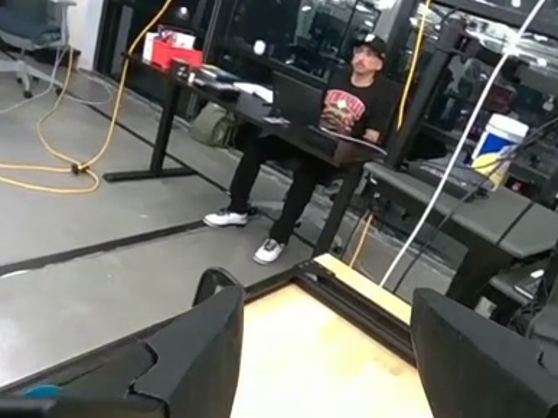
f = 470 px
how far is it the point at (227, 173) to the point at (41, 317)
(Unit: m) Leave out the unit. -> 2.22
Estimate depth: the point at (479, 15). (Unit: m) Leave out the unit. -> 3.27
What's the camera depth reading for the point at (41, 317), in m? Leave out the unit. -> 1.76
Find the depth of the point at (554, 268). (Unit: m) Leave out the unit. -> 0.65
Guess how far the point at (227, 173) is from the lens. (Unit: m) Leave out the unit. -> 3.82
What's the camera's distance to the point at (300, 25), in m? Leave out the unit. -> 3.92
